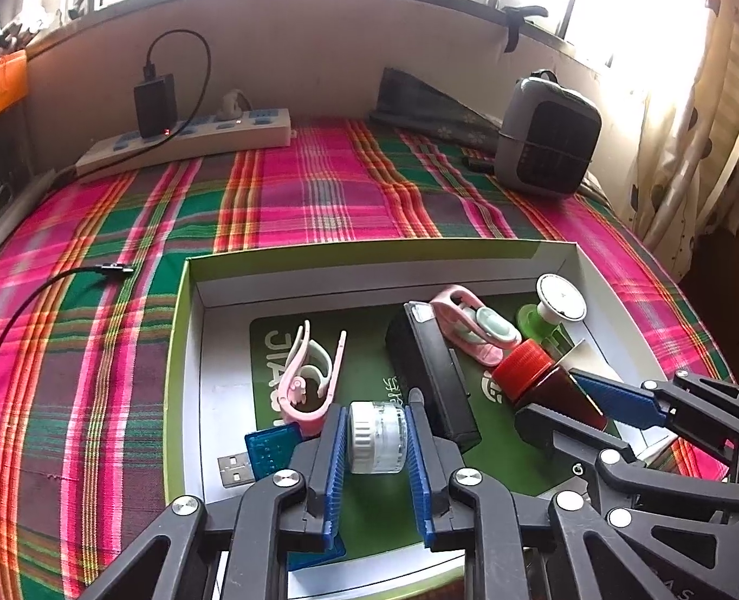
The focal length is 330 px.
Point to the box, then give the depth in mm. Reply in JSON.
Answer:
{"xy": [351, 263], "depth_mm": 168}

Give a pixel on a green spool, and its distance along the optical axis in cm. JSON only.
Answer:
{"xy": [555, 309], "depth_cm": 15.6}

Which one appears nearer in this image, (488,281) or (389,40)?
(488,281)

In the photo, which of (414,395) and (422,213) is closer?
(414,395)

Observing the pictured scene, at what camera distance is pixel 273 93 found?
0.367 metres

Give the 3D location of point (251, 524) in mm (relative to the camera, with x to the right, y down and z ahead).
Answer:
(-26, 48, 57)

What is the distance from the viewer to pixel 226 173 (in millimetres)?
272

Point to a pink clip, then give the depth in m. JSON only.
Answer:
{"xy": [313, 377], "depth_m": 0.134}

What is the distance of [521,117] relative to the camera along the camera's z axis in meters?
0.273

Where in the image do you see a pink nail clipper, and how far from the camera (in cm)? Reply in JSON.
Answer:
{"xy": [473, 323], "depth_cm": 15.5}

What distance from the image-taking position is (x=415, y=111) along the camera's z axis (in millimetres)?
402

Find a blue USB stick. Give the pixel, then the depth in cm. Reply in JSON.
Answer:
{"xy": [259, 452], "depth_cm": 10.5}

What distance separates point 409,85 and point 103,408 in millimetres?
462

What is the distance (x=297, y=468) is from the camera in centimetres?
8.1

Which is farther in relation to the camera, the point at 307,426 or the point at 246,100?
the point at 246,100

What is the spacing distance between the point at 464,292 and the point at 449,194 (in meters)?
0.146

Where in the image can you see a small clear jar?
(377,437)

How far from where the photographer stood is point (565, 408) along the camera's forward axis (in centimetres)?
12.0

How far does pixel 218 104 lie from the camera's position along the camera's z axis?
35.1 centimetres

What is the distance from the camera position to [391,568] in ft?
0.308

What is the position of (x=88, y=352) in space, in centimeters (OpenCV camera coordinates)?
(-15.6, 2.5, 13.5)

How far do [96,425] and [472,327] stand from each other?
0.191m

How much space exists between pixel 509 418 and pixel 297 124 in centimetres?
40.1
